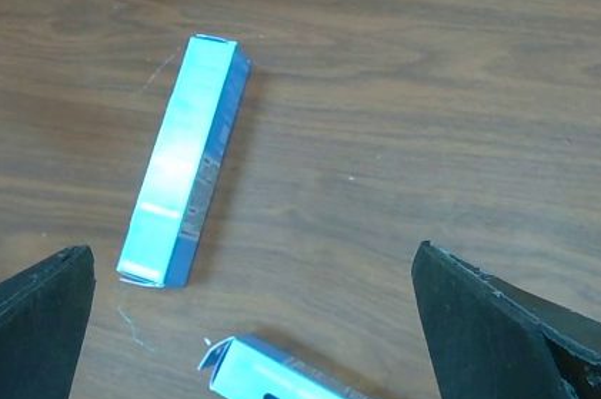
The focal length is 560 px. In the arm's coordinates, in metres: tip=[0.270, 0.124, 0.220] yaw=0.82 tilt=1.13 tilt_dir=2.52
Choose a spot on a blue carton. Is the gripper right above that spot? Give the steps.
Blue carton: pixel (180, 178)
Spot straight below the gripper: (346, 292)
Offset right in the picture ≈ -0.093 m
Offset up in the picture ≈ 0.068 m
Picture right, in the arm's axes = (cos(yaw), sin(yaw)) = (cos(0.82), sin(0.82)) = (0.682, 0.731)
Picture up, in the arm's axes = (-sin(yaw), cos(yaw)) = (-0.731, 0.682)
Move = offset right × picture right + offset up × picture up = -0.093 × (0.682, 0.731) + 0.068 × (-0.731, 0.682) = (-0.113, -0.022) m
Target = tip + move = (0.270, 0.124) + (-0.113, -0.022) = (0.157, 0.102) m
Length of the move = √((-0.113)² + (-0.022)²) = 0.115 m
Lined up (within 0.02 m)? 0.115 ≥ 0.02, so no
